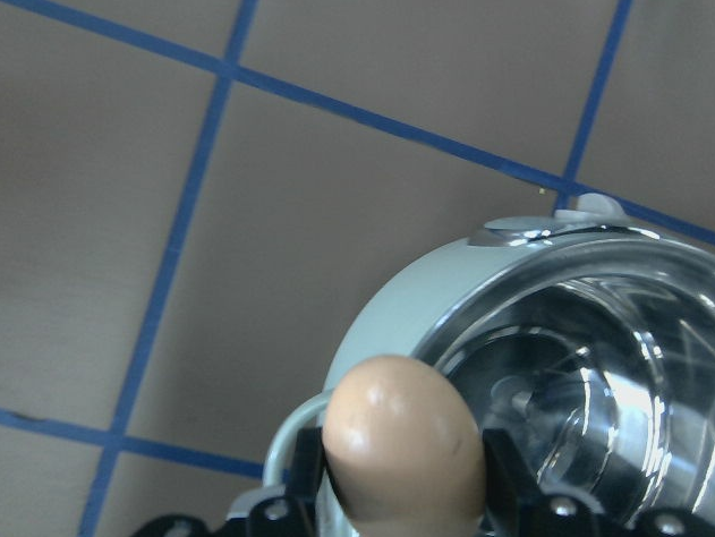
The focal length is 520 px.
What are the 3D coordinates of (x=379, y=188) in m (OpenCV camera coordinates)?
(0.014, -0.053, 0.346)

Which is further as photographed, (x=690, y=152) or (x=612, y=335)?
(x=690, y=152)

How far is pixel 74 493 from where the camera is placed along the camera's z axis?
318 mm

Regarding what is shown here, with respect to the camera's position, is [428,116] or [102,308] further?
[428,116]

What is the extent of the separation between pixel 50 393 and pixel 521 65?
1.215 feet

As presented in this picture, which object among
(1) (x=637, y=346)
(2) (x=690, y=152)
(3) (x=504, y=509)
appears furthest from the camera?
(2) (x=690, y=152)

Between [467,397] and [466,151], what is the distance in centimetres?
16.3

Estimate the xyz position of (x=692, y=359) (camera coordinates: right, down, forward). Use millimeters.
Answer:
(191, 52, 296)

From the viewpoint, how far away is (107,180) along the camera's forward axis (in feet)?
1.041

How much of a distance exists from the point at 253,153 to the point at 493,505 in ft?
0.838

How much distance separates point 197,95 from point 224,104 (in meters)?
0.017

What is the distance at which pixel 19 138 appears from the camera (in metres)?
0.308

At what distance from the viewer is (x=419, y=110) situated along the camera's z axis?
350 millimetres

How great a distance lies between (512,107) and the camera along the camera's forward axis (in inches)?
14.21

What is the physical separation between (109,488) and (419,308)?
0.753 ft

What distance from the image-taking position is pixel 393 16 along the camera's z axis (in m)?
0.345

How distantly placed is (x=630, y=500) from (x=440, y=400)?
25.8 cm

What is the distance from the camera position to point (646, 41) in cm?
37.8

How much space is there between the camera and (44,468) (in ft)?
1.033

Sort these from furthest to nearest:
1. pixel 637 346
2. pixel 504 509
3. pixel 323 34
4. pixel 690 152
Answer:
pixel 690 152 → pixel 323 34 → pixel 637 346 → pixel 504 509

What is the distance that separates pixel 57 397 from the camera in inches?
12.42

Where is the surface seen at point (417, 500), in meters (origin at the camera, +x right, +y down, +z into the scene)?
(0.015, 0.059, 0.132)

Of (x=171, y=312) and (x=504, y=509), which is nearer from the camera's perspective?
(x=504, y=509)
